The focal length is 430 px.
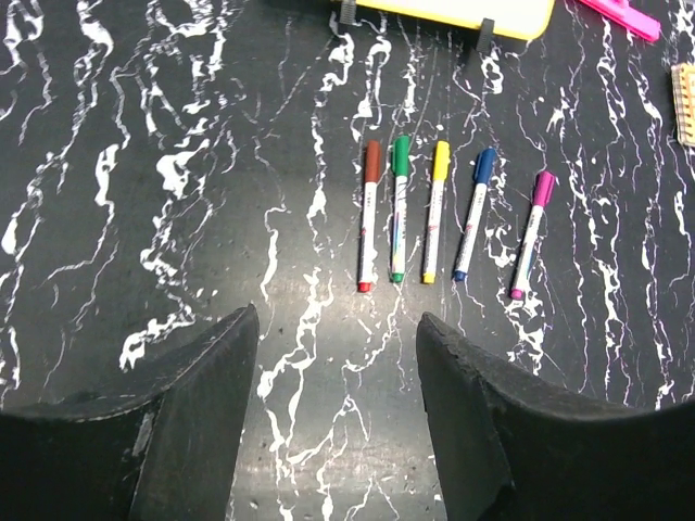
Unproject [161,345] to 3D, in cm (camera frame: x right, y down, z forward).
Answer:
(-14.0, 6.5, 33.3)

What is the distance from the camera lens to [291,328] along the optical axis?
14.14 inches

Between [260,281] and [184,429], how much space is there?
280mm

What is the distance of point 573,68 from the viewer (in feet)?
1.608

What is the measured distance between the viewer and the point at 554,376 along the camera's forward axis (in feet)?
1.349

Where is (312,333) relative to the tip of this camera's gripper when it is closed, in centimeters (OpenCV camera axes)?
(-2.2, 4.1, 21.3)

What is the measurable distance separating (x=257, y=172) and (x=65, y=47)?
190mm

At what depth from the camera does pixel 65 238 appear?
330 mm

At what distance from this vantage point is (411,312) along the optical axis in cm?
38.8

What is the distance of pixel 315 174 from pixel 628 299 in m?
0.355

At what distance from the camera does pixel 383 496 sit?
353 mm

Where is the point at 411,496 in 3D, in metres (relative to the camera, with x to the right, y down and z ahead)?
(0.060, 0.197, 0.358)

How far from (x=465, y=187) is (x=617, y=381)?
251mm

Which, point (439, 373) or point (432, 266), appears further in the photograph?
point (432, 266)

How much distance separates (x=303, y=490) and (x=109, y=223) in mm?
264

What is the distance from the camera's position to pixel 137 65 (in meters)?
0.368

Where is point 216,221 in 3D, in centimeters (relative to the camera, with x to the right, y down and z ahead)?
(-10.4, -3.5, 36.0)

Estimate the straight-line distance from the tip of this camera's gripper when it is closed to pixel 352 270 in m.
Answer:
0.232

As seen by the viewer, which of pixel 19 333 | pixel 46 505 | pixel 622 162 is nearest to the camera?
pixel 46 505

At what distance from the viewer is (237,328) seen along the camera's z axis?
12.4 centimetres

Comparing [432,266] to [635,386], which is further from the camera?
[635,386]

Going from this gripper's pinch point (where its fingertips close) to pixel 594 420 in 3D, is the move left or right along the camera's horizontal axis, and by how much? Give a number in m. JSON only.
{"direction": "right", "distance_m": 0.029}

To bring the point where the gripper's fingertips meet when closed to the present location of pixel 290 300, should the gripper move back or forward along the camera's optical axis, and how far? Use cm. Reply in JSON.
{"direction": "forward", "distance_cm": 21.4}

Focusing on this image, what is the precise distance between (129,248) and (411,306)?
0.244m

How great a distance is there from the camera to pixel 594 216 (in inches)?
18.03

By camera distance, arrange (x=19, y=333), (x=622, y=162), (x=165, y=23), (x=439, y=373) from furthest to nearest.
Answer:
(x=622, y=162)
(x=165, y=23)
(x=19, y=333)
(x=439, y=373)
